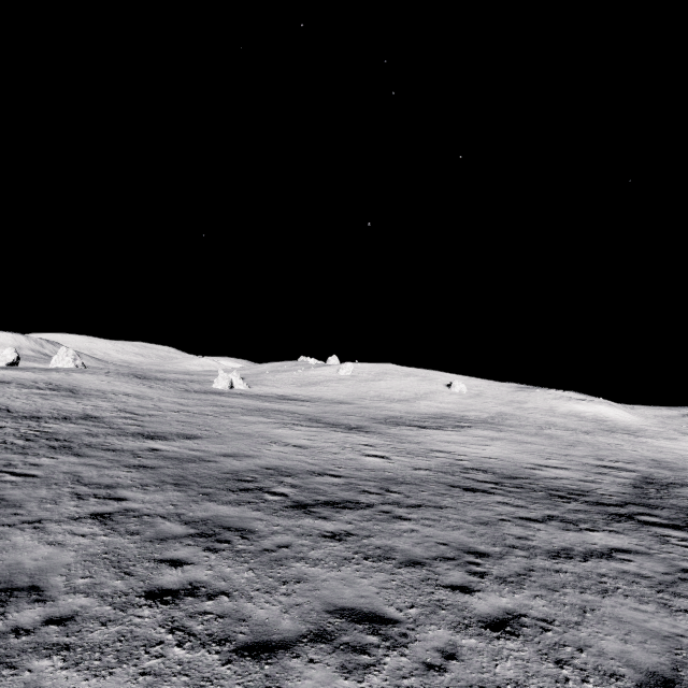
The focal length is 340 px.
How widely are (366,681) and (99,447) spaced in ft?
50.3

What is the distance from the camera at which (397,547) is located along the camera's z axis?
8547mm

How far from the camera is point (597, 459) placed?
88.3ft

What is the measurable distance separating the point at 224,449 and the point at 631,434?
53.6 meters

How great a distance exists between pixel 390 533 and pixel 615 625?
479 cm

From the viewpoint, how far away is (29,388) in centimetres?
3161

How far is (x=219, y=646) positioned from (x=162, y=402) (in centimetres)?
3261

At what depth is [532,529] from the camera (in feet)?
35.3

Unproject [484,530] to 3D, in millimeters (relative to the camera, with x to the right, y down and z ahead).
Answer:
(4186, 5566, 10266)

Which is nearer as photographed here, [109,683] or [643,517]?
[109,683]

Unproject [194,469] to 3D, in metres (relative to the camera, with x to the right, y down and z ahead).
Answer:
(-5.85, 4.89, 13.42)

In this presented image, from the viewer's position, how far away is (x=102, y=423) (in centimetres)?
2092

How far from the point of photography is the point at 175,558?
7023 millimetres

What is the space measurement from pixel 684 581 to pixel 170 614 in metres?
11.5

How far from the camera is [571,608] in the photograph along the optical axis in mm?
6707

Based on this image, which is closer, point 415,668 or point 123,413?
point 415,668

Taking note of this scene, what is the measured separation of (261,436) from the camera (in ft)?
71.6

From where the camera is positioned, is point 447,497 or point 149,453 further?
point 149,453

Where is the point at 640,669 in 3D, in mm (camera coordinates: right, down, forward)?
(4564, 5011, 5301)

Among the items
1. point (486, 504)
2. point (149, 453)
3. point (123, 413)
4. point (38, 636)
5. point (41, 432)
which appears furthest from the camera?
point (123, 413)

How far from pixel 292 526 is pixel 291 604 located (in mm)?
3253

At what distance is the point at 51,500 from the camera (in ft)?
30.1

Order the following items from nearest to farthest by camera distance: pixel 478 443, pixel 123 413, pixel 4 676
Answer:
pixel 4 676 → pixel 123 413 → pixel 478 443
